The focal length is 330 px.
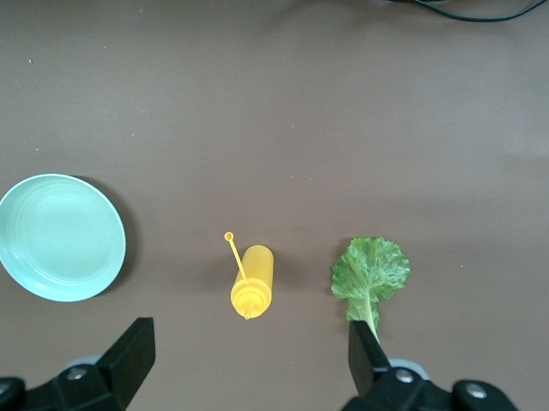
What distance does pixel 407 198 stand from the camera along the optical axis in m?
0.502

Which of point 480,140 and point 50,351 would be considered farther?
point 50,351

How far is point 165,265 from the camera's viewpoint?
0.526m

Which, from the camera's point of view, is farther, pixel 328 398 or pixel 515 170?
pixel 328 398

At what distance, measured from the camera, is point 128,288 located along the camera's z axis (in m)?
0.533

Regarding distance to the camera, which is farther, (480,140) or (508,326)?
(508,326)

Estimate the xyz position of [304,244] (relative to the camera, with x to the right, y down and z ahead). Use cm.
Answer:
(4.2, 5.8, 51.7)

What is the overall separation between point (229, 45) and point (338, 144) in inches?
8.27

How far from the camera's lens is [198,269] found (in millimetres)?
526

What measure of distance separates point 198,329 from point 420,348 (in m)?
0.368

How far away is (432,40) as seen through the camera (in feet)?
1.524

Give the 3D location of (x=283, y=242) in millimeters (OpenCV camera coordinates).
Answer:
(10, 56, 516)

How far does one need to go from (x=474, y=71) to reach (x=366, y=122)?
0.168 metres

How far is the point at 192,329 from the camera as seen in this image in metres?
0.544

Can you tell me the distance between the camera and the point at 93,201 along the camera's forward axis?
50.0cm

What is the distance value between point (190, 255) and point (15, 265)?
0.271m

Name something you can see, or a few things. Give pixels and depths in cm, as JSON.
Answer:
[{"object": "lettuce", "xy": [371, 272], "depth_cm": 50.2}]

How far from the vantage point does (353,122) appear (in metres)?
0.484
